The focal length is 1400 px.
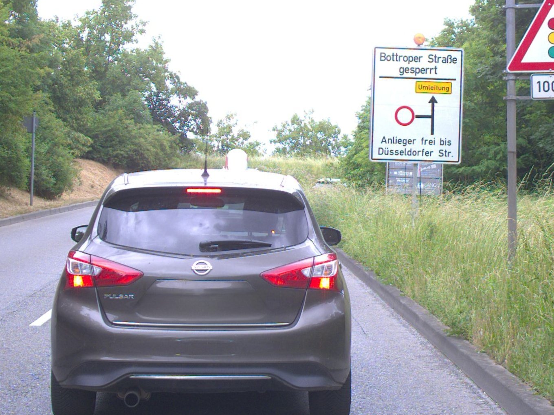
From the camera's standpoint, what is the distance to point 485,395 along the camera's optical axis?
9573 mm

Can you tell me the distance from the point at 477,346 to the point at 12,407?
4.10m

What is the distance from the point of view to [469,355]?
35.9 ft

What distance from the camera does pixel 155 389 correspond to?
767cm

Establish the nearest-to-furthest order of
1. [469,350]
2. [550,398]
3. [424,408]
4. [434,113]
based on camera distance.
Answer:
[550,398]
[424,408]
[469,350]
[434,113]

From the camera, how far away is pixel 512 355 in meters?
10.0

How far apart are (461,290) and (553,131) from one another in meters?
24.8

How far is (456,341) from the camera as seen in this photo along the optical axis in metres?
11.7

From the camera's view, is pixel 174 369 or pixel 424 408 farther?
pixel 424 408

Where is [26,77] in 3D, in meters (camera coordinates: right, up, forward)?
(-6.59, 3.41, 36.73)

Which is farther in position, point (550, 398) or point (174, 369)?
point (550, 398)

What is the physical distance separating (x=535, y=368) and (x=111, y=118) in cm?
6467

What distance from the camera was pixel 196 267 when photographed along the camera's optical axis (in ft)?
25.6

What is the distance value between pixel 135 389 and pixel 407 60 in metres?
17.1

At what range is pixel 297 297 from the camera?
25.9 ft

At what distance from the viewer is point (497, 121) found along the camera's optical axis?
36.5 meters

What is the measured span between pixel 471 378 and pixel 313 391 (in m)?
2.99

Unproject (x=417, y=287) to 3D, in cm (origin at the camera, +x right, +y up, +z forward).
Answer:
(160, -90, 1583)

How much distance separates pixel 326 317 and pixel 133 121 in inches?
2610

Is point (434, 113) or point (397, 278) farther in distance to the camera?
point (434, 113)

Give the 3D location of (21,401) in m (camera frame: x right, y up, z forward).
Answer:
(-1.68, -1.27, 9.20)

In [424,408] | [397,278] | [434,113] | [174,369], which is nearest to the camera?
[174,369]

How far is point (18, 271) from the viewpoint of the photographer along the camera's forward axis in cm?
1956
